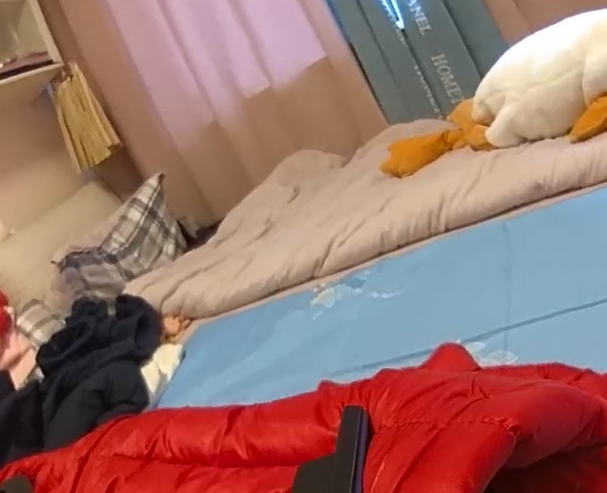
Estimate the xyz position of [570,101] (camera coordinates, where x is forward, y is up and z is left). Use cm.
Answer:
(76.2, 28.4, -48.1)

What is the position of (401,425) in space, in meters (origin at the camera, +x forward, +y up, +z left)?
(0.097, -0.039, -0.021)

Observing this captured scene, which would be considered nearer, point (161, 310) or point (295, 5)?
point (161, 310)

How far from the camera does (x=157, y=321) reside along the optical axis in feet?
3.641

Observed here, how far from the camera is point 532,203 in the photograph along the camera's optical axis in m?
0.749

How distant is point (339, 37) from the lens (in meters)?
1.453

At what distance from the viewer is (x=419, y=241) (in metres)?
0.853

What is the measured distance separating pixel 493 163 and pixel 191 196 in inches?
52.54

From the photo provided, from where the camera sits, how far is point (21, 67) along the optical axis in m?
1.545

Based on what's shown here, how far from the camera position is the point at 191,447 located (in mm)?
160

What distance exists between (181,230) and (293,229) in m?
0.767

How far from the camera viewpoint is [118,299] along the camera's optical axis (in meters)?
1.164

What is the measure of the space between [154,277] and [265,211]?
42.0 centimetres

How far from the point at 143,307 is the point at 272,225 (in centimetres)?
42.8

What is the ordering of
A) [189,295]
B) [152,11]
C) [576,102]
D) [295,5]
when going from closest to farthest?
[576,102] → [189,295] → [295,5] → [152,11]

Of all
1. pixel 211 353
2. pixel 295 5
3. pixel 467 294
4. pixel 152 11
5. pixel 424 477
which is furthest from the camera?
pixel 152 11

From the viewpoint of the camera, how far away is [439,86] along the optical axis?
1.456 meters

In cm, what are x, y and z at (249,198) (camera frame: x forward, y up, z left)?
(158.7, 16.2, 18.2)

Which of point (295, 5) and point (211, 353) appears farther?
point (295, 5)

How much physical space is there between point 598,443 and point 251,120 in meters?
1.716

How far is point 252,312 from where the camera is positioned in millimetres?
985

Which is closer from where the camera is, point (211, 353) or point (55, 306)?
point (211, 353)

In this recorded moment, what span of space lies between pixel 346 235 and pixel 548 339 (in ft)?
1.787
